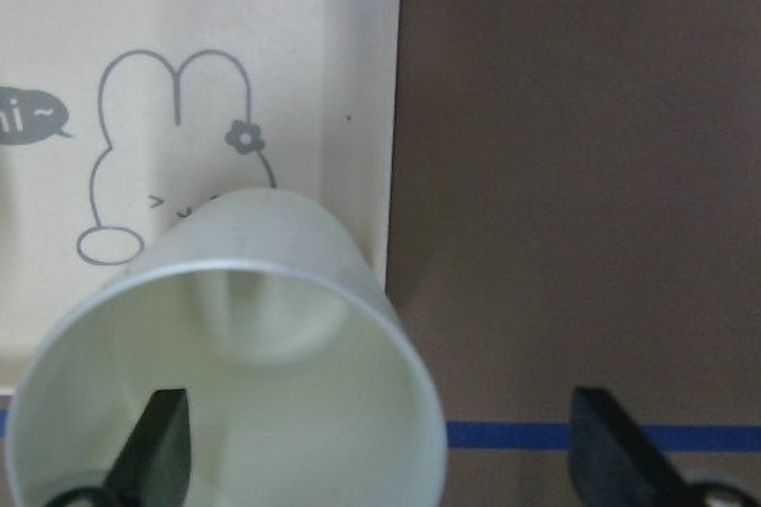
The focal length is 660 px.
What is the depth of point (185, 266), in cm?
10.6
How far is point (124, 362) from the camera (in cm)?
15.8
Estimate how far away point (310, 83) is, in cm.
18.1
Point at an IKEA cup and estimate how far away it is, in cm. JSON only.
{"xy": [254, 308], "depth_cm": 19.9}
